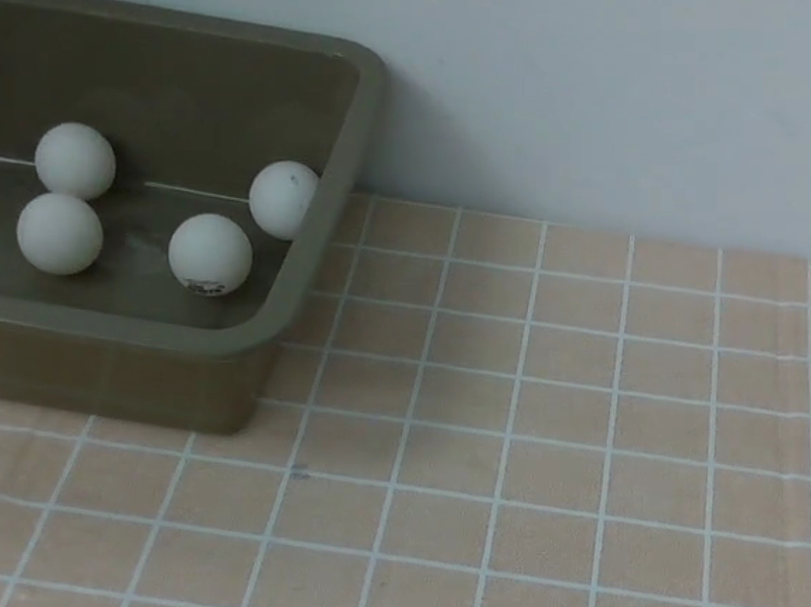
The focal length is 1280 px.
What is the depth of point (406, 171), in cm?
69.8
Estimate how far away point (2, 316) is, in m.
0.509
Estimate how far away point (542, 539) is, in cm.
56.1
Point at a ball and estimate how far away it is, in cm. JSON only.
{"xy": [58, 224], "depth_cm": 62.4}
